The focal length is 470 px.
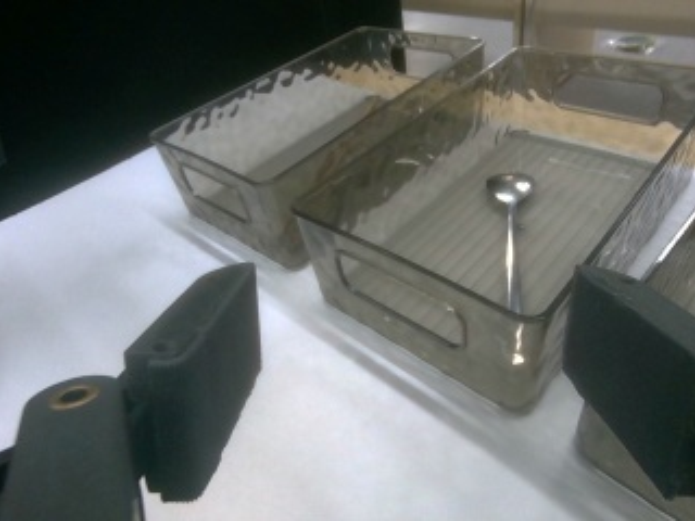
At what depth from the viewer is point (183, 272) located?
1.209 feet

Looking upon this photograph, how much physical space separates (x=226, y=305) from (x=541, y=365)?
0.175 meters

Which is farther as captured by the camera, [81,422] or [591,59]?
[591,59]

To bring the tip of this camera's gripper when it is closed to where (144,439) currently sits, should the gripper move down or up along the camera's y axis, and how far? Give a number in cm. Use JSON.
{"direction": "down", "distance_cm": 1.7}

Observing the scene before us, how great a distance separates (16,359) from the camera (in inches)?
13.03

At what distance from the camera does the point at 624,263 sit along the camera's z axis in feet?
0.865

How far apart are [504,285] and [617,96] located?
0.619 feet

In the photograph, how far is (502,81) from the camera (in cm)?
39.2

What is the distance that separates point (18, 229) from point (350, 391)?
0.387 meters

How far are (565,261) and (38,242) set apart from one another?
0.445 metres

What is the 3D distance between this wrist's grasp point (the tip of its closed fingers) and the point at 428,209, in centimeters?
26.4

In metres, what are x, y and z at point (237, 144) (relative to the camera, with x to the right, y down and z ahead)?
(-0.101, -0.108, 0.443)

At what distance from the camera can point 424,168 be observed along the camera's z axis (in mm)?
352

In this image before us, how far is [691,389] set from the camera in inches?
2.46

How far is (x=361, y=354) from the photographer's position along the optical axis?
279 mm

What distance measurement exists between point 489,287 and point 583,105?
0.194 meters

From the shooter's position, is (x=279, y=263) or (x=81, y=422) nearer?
(x=81, y=422)

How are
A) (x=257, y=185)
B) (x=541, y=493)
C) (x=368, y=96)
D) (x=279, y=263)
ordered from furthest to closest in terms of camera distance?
(x=368, y=96), (x=279, y=263), (x=257, y=185), (x=541, y=493)

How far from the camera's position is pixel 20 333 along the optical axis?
351 millimetres

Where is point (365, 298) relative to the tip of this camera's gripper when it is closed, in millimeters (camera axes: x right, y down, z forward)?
(-3, 15, 157)

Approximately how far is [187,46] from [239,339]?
0.675 meters

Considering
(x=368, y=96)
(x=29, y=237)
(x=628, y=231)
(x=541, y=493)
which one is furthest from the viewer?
(x=368, y=96)

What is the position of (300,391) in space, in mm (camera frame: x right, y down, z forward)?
(-26, 74, 268)

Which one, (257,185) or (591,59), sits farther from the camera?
(591,59)

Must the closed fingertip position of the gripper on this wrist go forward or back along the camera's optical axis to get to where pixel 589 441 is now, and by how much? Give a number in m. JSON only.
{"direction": "forward", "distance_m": 0.090}

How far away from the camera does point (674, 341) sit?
0.214 feet

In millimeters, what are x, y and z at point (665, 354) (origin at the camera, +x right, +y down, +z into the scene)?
(47, 14, 67)
